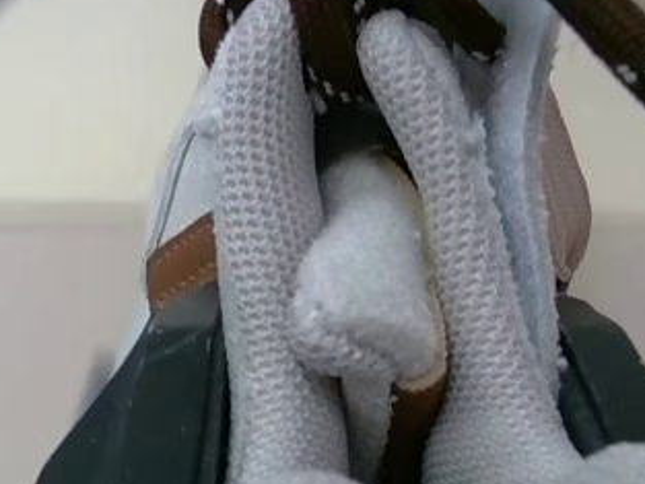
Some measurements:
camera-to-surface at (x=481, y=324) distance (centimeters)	7
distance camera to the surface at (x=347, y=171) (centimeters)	8
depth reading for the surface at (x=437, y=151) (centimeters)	7
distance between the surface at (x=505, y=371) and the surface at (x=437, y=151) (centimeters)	2
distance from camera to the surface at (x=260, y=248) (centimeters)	7
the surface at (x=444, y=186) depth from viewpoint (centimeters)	7
